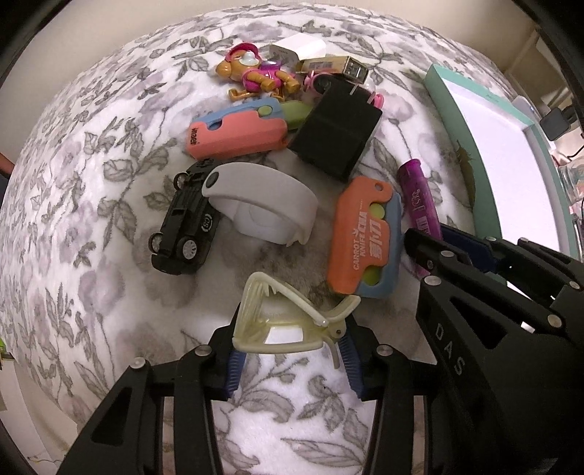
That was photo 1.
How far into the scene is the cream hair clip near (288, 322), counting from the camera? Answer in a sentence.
The distance from the camera to the cream hair clip near (288, 322) comes out to 0.107 m.
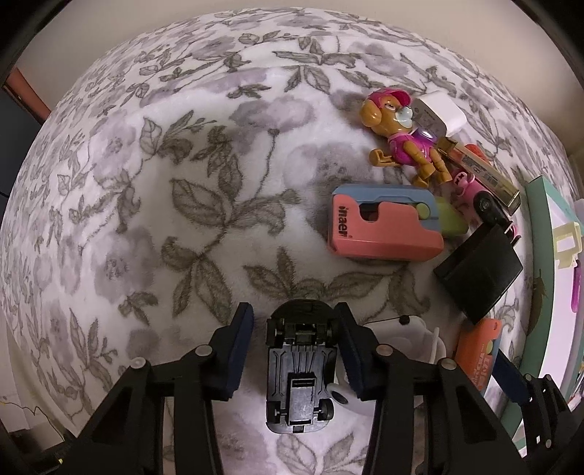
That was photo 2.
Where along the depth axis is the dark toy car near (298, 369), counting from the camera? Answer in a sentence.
The range from the camera to the dark toy car near (298, 369) is 0.094 m.
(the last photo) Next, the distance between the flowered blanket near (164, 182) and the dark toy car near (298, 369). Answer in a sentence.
The real-world distance between the flowered blanket near (164, 182) and the dark toy car near (298, 369) is approximately 0.151 m.
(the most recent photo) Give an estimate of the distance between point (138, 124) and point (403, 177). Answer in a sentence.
Point (403, 177) lies at a distance from point (138, 124) of about 0.238 m.
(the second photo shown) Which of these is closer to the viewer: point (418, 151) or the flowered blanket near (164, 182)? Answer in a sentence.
From the camera's viewpoint, the closer of point (418, 151) and the flowered blanket near (164, 182) is point (418, 151).
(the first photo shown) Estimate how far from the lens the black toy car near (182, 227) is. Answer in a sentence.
The black toy car near (182, 227) lies at roughly 0.111 m from the camera.
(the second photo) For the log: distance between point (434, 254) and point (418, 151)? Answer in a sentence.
The distance of point (434, 254) from point (418, 151) is about 0.066 m.
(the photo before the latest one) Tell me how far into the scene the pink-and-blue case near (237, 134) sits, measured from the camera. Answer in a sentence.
The estimated depth of the pink-and-blue case near (237, 134) from the camera is 0.130 m.
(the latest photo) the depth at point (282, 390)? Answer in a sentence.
The camera sees point (282, 390) at a depth of 0.092 m.
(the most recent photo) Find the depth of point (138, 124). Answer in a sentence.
The depth of point (138, 124) is 0.154 m.
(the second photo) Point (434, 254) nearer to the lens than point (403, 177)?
yes
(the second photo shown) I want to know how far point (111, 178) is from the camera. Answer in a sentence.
The estimated depth of point (111, 178) from the camera is 0.146 m.
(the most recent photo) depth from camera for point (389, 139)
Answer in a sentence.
The estimated depth of point (389, 139) from the camera is 0.129 m.
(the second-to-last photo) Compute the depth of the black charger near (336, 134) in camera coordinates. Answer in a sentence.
In camera coordinates, the black charger near (336, 134) has a depth of 0.114 m.
